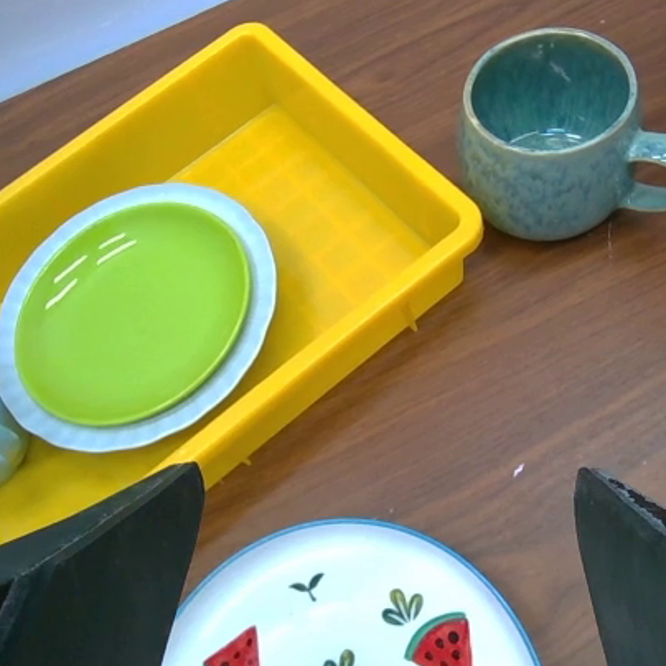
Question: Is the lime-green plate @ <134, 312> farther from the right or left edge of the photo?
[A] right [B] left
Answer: [A] right

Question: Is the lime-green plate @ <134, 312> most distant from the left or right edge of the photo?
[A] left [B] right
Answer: [B] right

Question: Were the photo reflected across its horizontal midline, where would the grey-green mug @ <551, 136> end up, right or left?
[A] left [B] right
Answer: [B] right

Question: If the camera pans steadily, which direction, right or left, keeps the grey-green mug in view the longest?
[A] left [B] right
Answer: [B] right

